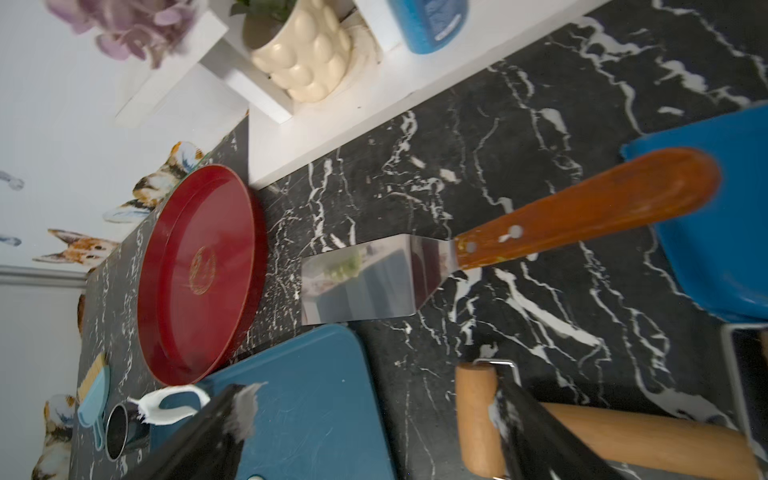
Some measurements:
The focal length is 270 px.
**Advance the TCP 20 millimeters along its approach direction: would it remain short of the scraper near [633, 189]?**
Yes

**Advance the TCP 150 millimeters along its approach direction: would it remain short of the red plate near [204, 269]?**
Yes

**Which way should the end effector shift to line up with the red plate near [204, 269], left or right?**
left

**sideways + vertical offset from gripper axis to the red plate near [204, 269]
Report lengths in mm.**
left 270, then down 137

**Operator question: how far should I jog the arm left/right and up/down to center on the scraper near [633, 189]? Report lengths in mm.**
right 104, then up 58

